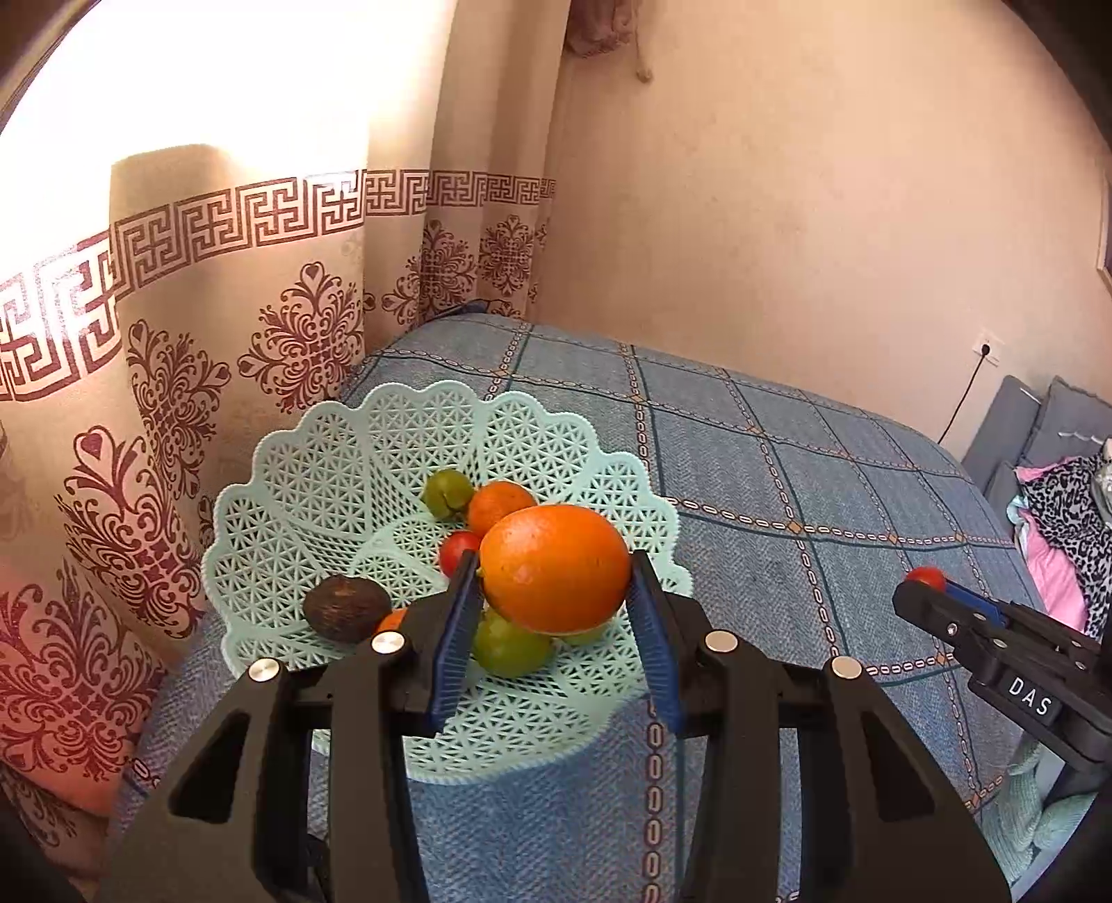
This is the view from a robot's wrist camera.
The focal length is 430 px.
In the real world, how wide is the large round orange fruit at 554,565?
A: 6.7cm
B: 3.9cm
B
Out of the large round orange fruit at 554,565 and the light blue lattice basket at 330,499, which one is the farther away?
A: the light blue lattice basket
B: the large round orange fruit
A
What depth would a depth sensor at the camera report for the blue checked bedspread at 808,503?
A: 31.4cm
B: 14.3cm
A
